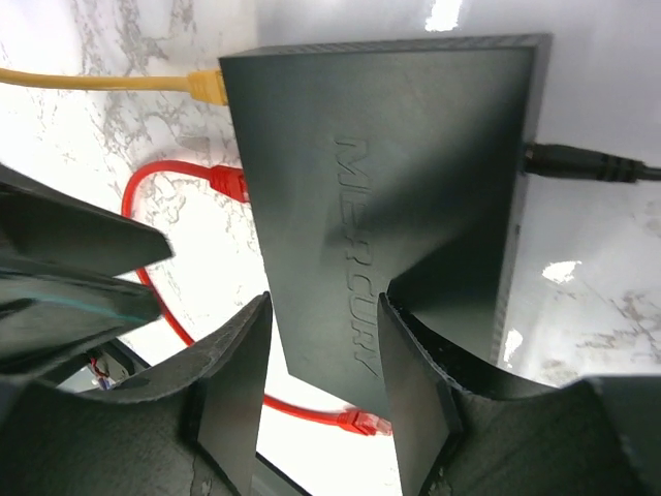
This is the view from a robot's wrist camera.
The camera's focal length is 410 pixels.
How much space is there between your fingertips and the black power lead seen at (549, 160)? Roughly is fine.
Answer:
9 cm
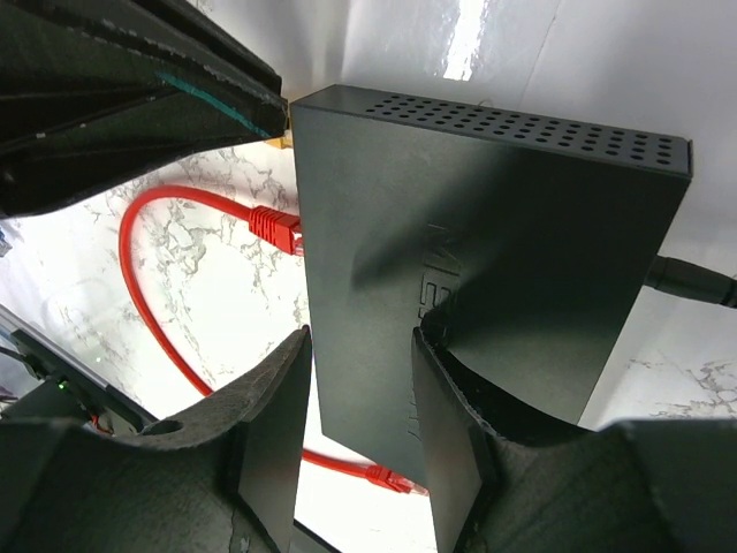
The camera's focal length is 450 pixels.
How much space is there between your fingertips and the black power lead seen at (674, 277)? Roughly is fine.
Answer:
9 cm
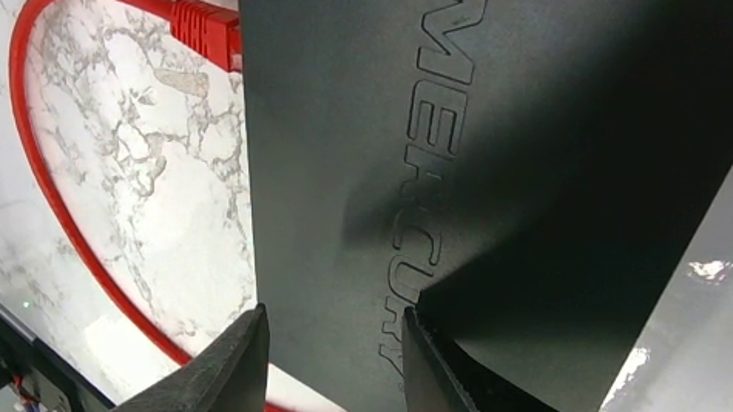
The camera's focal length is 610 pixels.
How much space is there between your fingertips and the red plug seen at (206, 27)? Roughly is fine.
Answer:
8 cm
